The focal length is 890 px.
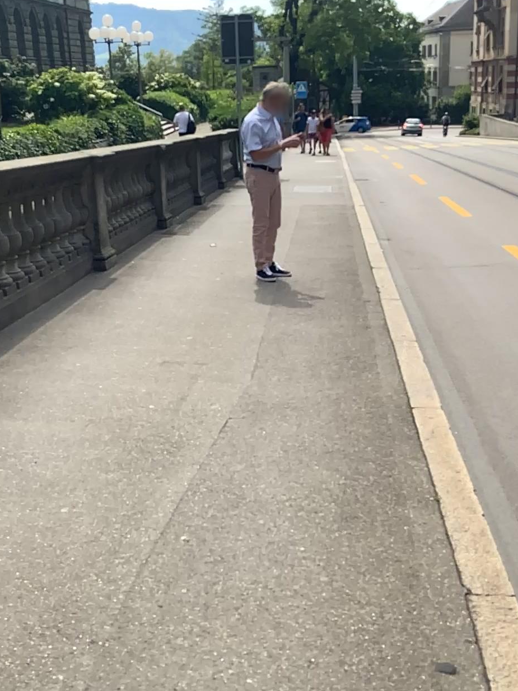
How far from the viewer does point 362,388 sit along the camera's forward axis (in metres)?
4.78

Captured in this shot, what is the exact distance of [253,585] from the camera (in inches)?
108

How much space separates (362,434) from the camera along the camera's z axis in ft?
13.4

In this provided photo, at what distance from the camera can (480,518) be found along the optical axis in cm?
335

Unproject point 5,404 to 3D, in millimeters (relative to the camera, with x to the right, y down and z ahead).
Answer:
(-1228, 290, 4298)

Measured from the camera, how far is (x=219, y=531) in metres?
3.11

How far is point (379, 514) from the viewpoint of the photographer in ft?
10.6

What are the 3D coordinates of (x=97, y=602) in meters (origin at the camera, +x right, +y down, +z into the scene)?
(-0.48, 0.76, 2.65)

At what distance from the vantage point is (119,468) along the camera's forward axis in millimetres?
3620

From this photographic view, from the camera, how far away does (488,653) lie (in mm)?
2430

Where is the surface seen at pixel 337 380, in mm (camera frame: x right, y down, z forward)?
(428, 188, 4892)

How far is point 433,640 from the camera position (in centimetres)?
248

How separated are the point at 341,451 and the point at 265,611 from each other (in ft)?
4.35
